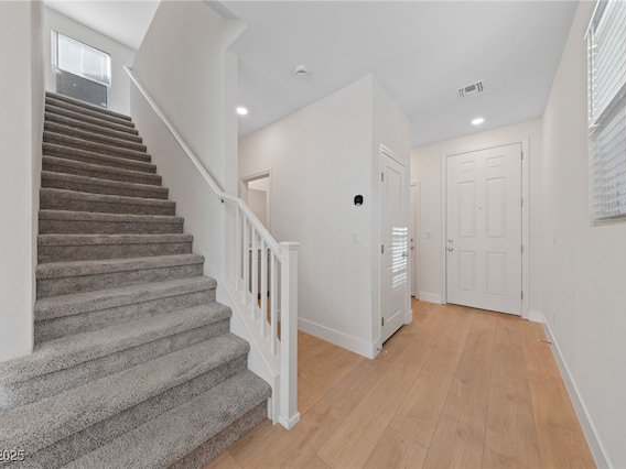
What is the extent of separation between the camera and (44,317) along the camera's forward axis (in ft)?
4.33

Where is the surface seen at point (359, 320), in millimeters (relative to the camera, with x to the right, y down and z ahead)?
(456, 845, 2441)

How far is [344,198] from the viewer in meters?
2.57

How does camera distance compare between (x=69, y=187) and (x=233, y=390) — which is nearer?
(x=233, y=390)

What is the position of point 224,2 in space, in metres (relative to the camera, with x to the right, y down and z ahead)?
(-0.61, -1.59, 1.73)

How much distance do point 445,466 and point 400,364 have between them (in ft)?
3.09

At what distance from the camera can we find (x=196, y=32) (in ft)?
7.71

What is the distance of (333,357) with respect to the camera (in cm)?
235

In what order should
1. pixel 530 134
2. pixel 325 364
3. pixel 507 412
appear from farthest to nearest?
pixel 530 134, pixel 325 364, pixel 507 412

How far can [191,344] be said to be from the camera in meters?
1.66

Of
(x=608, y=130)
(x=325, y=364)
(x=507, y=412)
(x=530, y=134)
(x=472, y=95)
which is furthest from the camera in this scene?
(x=530, y=134)

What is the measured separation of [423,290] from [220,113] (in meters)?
3.74

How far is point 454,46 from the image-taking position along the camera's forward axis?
6.44ft

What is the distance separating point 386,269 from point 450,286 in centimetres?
182

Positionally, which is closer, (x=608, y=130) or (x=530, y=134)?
(x=608, y=130)

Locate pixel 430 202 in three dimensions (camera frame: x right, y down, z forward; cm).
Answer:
(187, -52, 400)

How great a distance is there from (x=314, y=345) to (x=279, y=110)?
2738 millimetres

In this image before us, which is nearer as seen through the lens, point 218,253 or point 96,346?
point 96,346

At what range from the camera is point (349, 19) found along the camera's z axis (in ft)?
5.78

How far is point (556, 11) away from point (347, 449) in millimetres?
2990

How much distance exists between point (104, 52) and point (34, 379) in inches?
229

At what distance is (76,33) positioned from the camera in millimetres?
4261

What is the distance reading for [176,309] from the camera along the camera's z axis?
178cm
